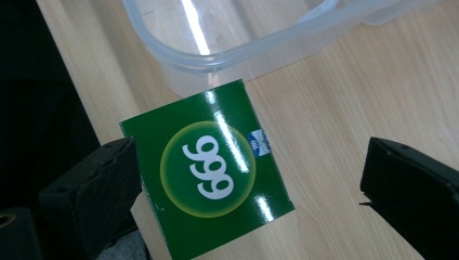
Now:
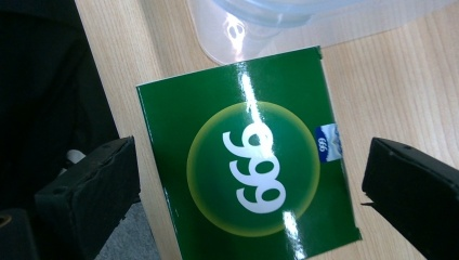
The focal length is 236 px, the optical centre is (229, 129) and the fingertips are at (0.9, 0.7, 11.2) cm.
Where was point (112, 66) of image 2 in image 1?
[99, 111]
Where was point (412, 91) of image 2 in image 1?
[341, 98]
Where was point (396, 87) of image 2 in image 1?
[327, 96]
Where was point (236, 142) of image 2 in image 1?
[193, 151]
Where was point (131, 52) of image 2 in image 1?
[113, 98]
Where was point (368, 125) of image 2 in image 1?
[311, 128]
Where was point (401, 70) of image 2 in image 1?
[328, 83]
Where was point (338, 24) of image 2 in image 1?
[271, 56]
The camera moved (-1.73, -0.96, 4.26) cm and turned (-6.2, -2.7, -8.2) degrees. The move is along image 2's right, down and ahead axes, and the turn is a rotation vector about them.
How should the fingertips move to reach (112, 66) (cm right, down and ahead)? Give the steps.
Match in image 1: (99, 111)
Lens distortion: small
With the camera's turn undone = (99, 111) rotated by (6.2, 2.7, 8.2) degrees = (117, 68)
Shift in x = 117 − 112 = 5 px, too small to triangulate
Estimated depth ≈ 16.2 cm
Right of the camera = (x − centre x) × depth ÷ focal length = (112 − 229) × 16.2 ÷ 236 = -8.0 cm
Down from the camera = (y − centre y) × depth ÷ focal length = (66 − 129) × 16.2 ÷ 236 = -4.3 cm
From the fingertips = (right, down, depth) − fingertips = (-8.0, -4.3, 16.2) − (0.9, 0.7, 11.2) = (-8.9, -5.0, 5.0) cm
Between the fingers? no
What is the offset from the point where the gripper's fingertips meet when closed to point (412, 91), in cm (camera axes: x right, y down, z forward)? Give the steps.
Match in image 1: (341, 98)
Lens distortion: small
With the camera's turn undone = (341, 98) rotated by (6.2, 2.7, 8.2) degrees = (362, 88)
Shift in x = 362 − 412 = -50 px
Pixels from centre = 362 − 229 = 133 px
Depth = (focal length × move right − pixels from centre × move ahead) ÷ shift = (236 × (-1.73) − 133 × 4.26) ÷ (-50) = (-408.28 − 566.58) ÷ (-50) = -974.86 ÷ (-50) = 19.5 cm
Right of the camera ≈ 15.4 cm
Down from the camera ≈ -3.2 cm
From the fingertips = (right, down, depth) − fingertips = (15.4, -3.2, 19.5) − (0.9, 0.7, 11.2) = (14.5, -3.9, 8.3) cm
Between the fingers? no
